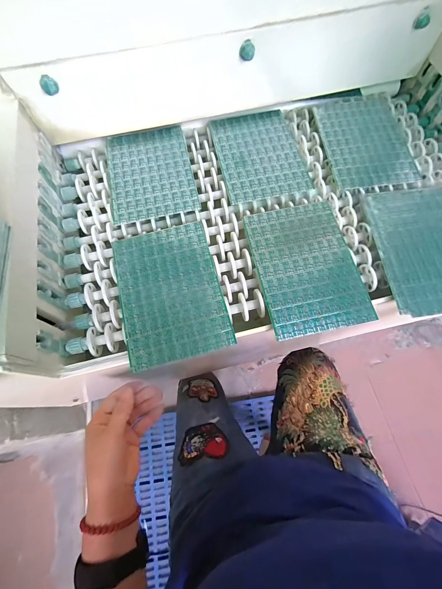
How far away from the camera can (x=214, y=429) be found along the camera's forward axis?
1.863 ft

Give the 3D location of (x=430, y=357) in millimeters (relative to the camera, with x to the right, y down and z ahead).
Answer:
(990, 299, 1311)

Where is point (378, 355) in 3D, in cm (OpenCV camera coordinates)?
(74.1, 28.5, 130.3)

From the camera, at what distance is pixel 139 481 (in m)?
0.558

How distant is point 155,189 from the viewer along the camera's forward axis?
46.2cm

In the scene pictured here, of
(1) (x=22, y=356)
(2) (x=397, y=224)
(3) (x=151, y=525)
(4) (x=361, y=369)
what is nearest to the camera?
(1) (x=22, y=356)

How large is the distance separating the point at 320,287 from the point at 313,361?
1.170ft

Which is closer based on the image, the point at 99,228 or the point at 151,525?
the point at 99,228

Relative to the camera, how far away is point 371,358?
131.2 centimetres

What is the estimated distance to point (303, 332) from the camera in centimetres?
36.6

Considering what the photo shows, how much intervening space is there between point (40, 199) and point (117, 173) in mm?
130

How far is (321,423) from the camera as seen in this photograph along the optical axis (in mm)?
531

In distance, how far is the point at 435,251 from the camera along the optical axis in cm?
40.1

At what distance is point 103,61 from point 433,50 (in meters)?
0.573

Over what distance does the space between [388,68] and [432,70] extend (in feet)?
0.255

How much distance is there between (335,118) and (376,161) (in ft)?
0.396

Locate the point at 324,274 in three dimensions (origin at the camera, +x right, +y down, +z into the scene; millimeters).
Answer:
(148, -29, 394)

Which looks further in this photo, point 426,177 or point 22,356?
point 426,177

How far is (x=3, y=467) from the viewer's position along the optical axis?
1.213 meters

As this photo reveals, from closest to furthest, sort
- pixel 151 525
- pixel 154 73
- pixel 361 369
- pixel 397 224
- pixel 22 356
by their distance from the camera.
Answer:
pixel 22 356
pixel 397 224
pixel 154 73
pixel 151 525
pixel 361 369

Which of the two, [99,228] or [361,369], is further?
[361,369]

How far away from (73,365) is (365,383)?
4.242ft

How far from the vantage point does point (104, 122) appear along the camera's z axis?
48.7cm
